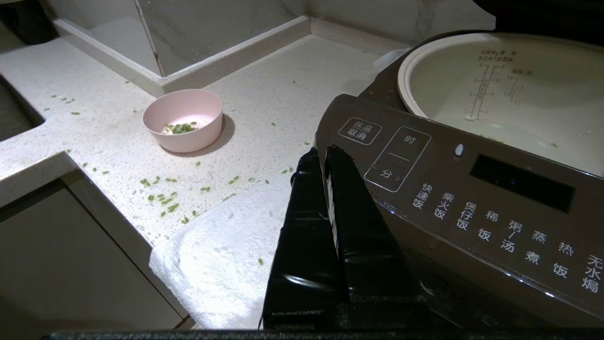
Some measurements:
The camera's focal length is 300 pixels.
> How far does the bowl at pixel column 187, row 106 lie from the point of view of this shot? Answer in mm. Number only.
503
> open gripper how much for the bowl at pixel column 187, row 106? Answer in mm. Number only.
118
